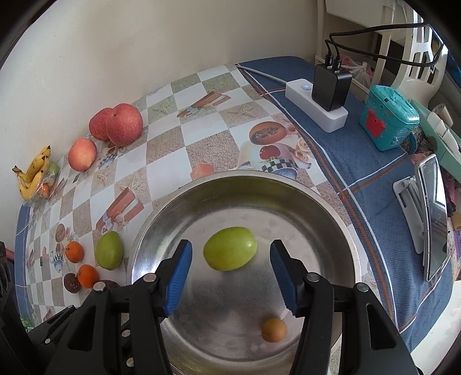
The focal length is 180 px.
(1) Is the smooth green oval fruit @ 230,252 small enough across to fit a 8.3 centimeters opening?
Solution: Yes
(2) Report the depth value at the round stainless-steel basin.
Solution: 16.4 centimeters
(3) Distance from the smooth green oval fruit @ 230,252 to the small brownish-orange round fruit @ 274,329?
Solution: 8.4 centimeters
